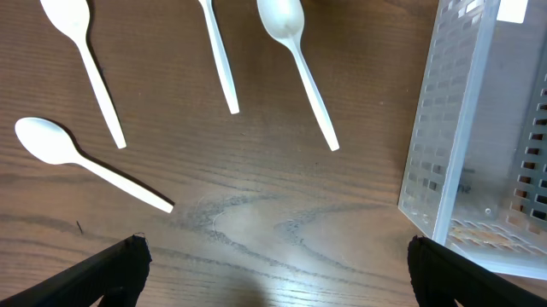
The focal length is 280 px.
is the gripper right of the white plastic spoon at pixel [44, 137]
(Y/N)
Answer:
Y.
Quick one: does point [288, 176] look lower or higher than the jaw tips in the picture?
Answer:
In the picture, point [288, 176] appears higher than the jaw tips.
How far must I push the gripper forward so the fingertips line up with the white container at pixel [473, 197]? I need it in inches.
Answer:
Looks like 6.1 in.
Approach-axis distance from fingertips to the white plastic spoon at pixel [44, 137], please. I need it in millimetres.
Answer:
172 mm in the pointing direction.
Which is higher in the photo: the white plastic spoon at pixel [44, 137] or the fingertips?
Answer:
The white plastic spoon at pixel [44, 137] is higher in the photo.
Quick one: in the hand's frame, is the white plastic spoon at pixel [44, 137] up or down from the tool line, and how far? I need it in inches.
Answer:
Move 1.2 in down.
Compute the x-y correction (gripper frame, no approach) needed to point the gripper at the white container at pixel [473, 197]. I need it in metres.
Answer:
You'd move 0.197 m to the right and 0.086 m down.
